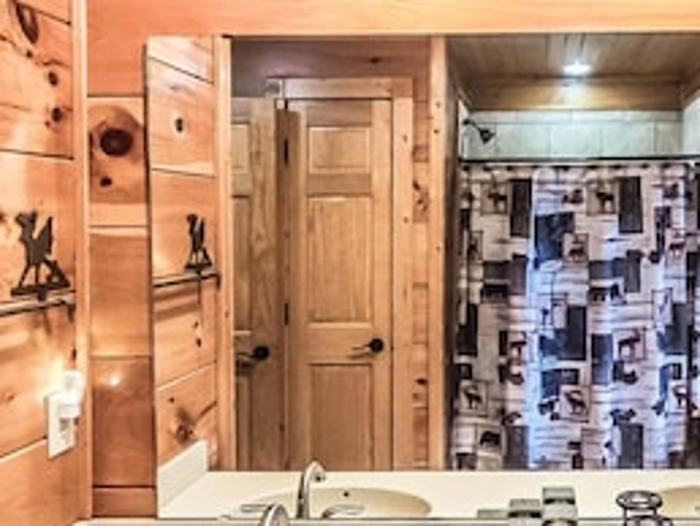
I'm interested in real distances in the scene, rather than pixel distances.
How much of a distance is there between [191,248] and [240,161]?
178mm

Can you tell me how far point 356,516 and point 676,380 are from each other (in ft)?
2.06

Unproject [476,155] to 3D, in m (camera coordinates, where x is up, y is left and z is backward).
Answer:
(0.19, -0.23, -1.91)

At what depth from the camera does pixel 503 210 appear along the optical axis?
1909 millimetres

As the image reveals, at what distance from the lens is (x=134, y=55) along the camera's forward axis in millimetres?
1997

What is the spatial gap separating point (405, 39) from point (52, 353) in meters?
0.80

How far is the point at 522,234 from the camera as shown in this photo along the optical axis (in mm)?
1906

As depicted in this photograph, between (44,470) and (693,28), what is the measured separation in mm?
1323

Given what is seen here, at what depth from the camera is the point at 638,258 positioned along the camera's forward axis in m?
1.88

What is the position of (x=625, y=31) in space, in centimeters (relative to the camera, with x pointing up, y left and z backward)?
(40, -48, -184)

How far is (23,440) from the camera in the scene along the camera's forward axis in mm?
1775

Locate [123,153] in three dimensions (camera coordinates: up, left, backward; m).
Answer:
(0.19, 0.39, -1.99)

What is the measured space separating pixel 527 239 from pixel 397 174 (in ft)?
0.85

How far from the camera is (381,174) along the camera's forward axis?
76.1 inches

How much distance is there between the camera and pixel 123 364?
1981mm

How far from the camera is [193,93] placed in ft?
6.52

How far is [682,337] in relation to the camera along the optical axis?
1865mm

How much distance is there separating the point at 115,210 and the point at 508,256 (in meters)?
0.70
